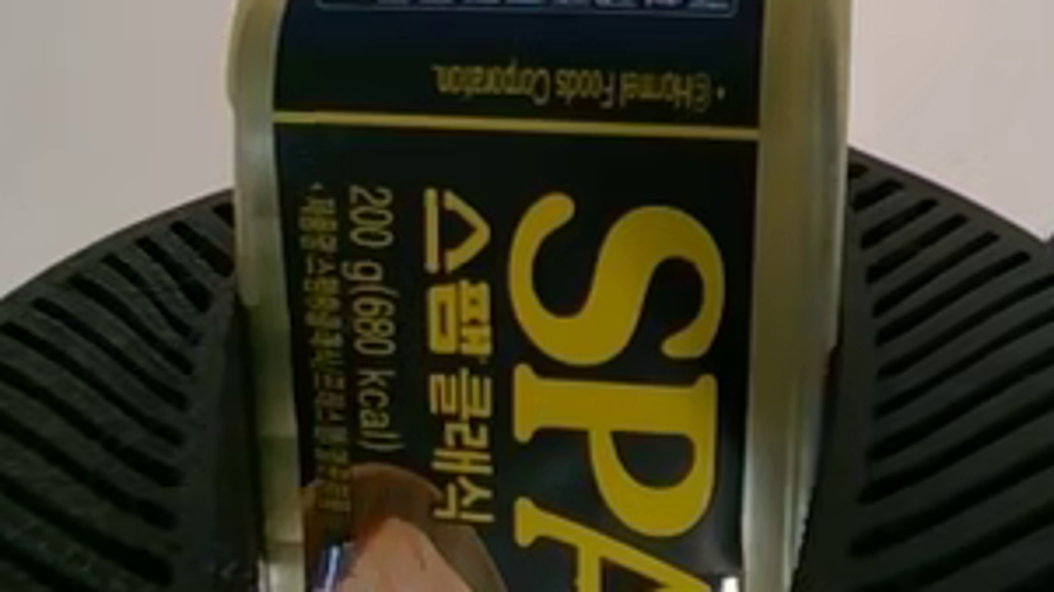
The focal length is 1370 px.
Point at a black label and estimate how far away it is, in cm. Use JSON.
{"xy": [463, 166], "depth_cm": 10.4}
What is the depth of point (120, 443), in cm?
9.6
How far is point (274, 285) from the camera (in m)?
0.11
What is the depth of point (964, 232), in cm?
11.5
